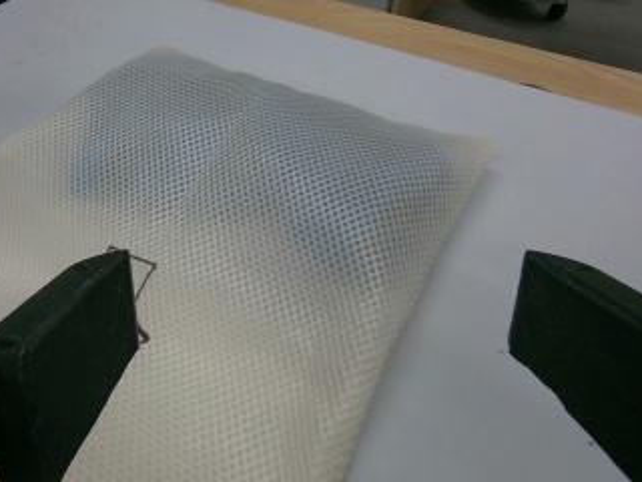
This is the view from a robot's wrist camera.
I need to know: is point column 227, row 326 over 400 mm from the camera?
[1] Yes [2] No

2

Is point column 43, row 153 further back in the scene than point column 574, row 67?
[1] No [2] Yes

1

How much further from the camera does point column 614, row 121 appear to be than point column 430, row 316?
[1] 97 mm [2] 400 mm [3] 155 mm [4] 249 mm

1

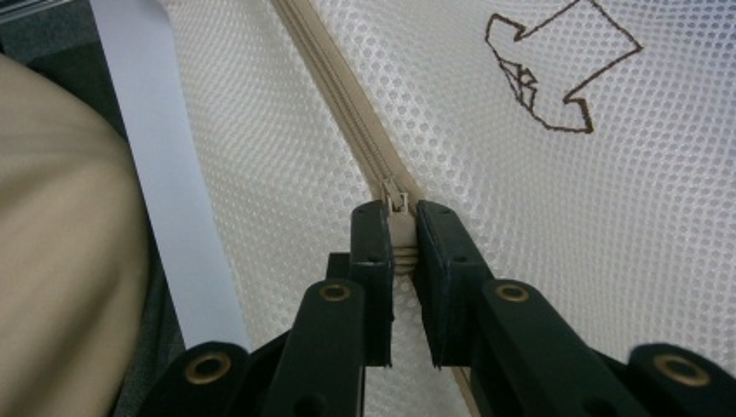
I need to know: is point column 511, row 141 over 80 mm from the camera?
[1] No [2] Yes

2

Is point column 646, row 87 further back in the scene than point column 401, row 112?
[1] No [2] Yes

2

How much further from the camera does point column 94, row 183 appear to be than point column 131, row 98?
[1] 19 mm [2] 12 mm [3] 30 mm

3

